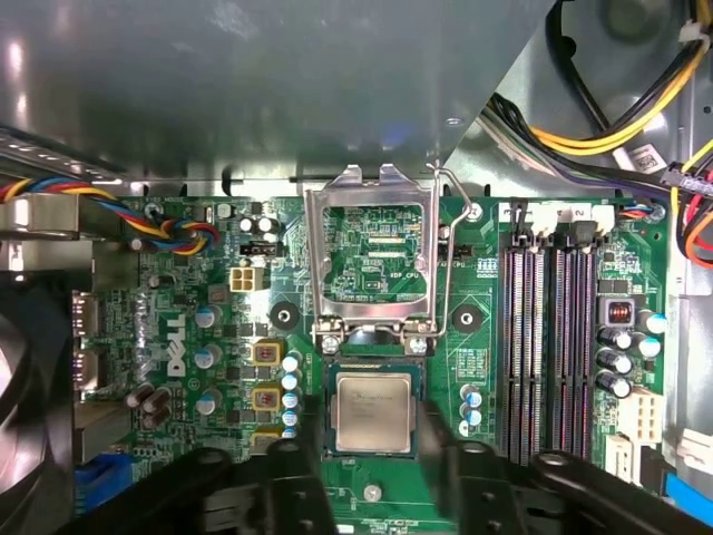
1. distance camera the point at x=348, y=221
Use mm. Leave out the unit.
181
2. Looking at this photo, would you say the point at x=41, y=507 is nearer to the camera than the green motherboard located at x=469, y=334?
yes
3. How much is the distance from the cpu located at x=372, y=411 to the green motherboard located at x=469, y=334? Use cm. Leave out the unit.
5.0
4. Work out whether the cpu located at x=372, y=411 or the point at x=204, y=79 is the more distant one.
cpu located at x=372, y=411
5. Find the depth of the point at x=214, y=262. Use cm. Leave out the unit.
18.4
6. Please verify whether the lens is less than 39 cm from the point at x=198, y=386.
yes
